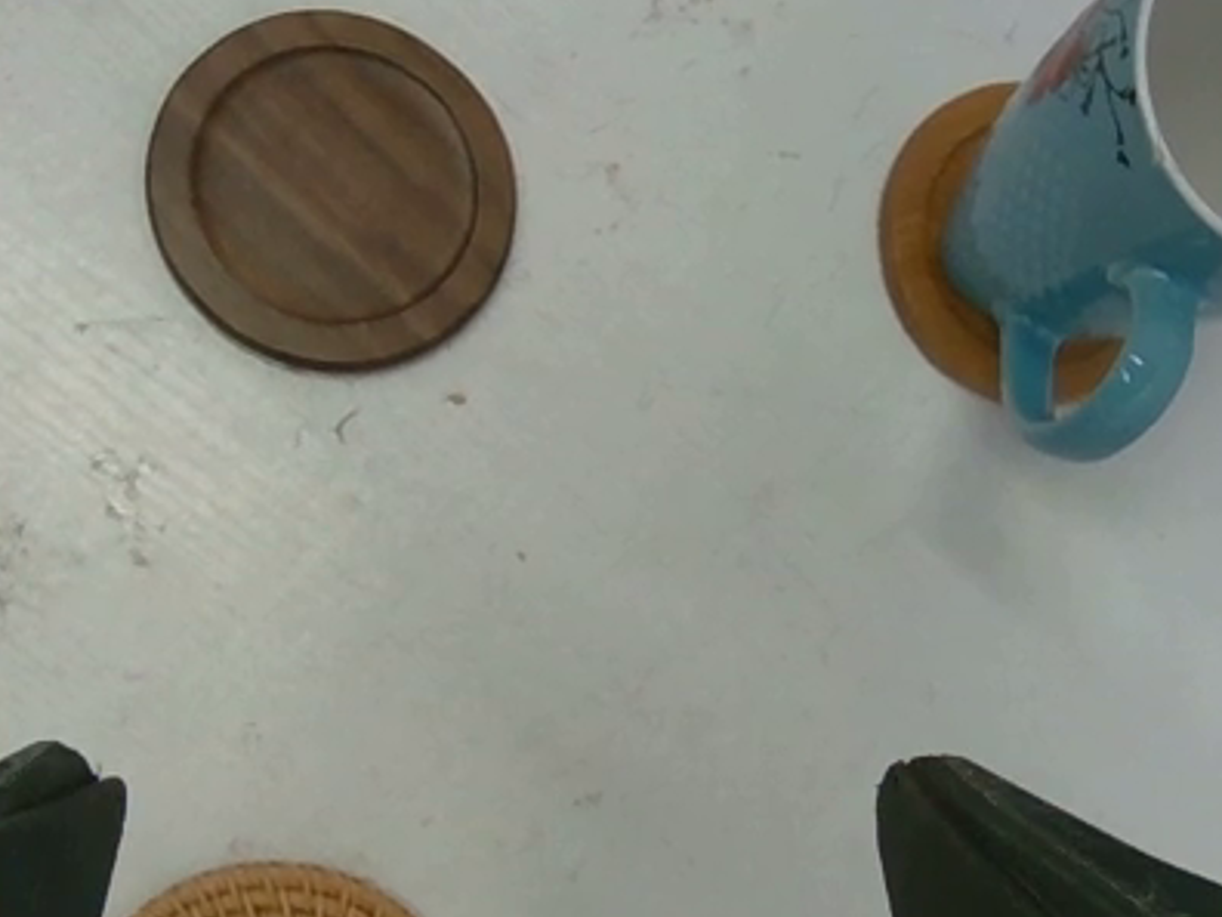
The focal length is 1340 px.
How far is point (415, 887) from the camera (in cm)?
32.6
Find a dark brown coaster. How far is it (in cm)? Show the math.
Location: (331, 183)
Endpoints: (149, 191), (513, 191)
Span in the image = 513 - 149 = 364 px
True span: about 8.9 cm
Distance = focal length * true span / span in the image = 1340 * 8.9 / 364 = 32.8 cm
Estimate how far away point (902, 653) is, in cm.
35.9
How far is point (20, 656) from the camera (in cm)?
31.0
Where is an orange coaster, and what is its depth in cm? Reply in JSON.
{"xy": [948, 328], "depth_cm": 36.3}
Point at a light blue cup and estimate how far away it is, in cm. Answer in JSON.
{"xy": [1112, 208], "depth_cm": 27.9}
